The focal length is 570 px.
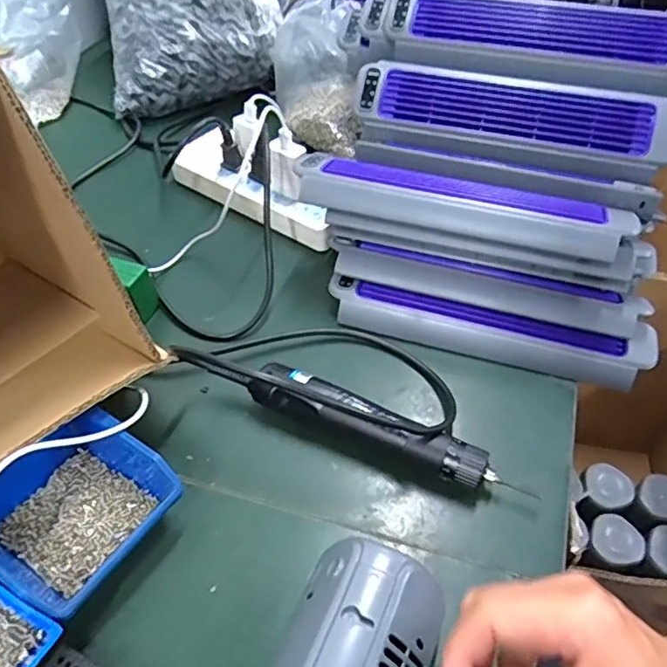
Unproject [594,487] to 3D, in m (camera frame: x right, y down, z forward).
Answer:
(0.413, 0.245, 0.865)

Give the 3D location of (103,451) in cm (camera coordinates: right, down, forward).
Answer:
(-18.2, 9.5, 45.7)

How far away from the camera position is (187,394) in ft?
1.643

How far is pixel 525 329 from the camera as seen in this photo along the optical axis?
0.512 m

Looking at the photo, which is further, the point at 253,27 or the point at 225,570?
the point at 253,27

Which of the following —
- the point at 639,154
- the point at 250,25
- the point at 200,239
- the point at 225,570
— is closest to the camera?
the point at 225,570

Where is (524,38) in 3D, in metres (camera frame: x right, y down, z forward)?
(0.188, -0.287, 0.564)

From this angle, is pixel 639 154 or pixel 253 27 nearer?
pixel 639 154

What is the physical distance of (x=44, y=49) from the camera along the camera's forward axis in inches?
35.00

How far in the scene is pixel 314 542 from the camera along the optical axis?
407 mm

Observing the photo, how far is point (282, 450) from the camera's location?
0.466m

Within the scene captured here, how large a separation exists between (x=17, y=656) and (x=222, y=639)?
123mm

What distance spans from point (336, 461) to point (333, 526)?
5.6cm

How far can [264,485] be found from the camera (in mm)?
442

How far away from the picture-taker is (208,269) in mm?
610

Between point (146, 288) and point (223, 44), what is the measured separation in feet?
1.294

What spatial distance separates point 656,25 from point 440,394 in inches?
15.62

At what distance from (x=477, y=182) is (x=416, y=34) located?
19.0cm

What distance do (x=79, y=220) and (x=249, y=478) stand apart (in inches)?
8.75

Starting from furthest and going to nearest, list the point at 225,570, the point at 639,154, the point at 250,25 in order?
the point at 250,25 > the point at 639,154 > the point at 225,570

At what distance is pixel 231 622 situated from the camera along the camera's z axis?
376 millimetres

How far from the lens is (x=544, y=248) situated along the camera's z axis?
0.479 meters

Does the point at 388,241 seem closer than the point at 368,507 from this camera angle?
No
